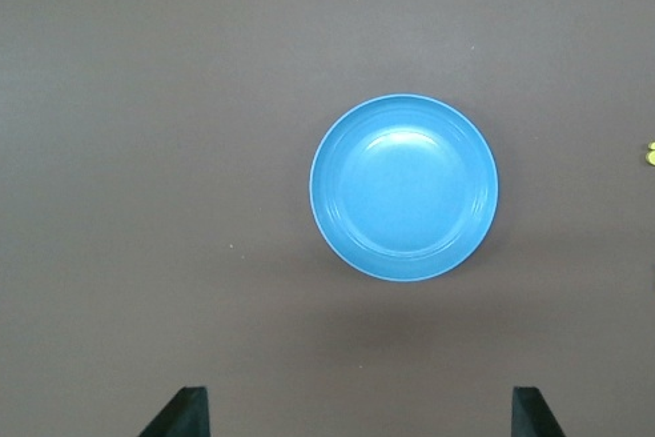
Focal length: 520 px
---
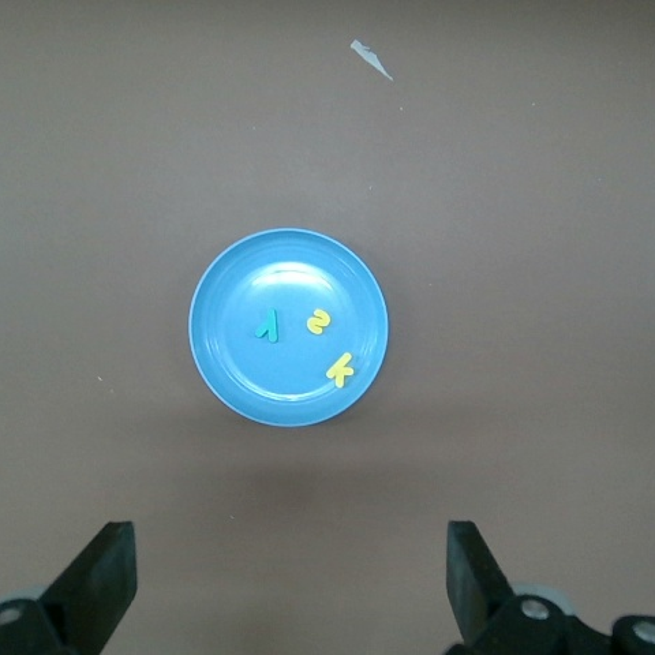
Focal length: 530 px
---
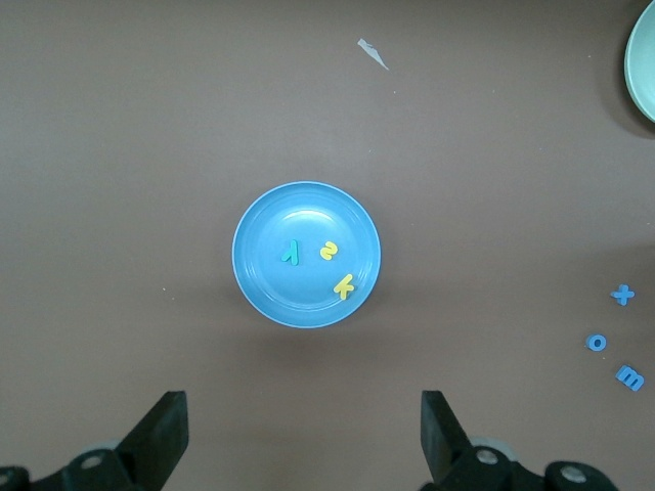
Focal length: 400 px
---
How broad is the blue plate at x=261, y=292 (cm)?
20.0 cm
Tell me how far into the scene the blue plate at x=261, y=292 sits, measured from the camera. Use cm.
54.5 cm
